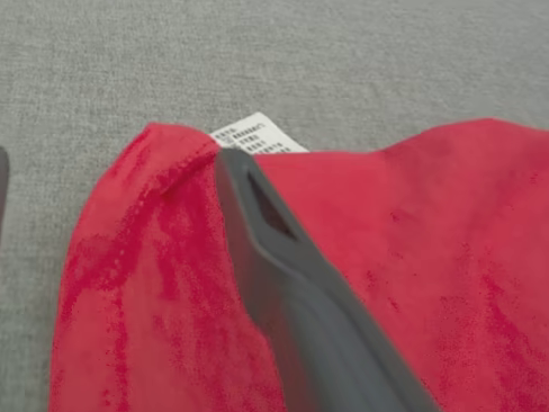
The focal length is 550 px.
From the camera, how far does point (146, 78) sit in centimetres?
18.5

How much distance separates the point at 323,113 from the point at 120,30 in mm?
81

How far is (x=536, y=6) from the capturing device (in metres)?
0.315

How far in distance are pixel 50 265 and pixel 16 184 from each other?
0.027 metres

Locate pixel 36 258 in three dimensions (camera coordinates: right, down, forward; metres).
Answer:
(-0.058, 0.014, 0.131)

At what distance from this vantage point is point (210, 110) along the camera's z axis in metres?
0.184

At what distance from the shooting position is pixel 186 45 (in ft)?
0.670

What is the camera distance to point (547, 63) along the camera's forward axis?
26.7 centimetres

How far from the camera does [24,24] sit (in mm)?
186

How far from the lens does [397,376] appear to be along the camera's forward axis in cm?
7.1

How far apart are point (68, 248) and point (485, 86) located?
0.179m

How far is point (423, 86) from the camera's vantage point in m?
0.227

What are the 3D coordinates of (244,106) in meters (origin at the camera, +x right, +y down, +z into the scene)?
(-0.010, -0.034, 0.189)

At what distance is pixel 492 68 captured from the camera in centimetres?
25.1

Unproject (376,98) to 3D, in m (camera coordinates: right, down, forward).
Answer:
(0.036, -0.040, 0.214)

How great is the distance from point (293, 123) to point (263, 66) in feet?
0.103

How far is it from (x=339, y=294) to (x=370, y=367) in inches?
0.43
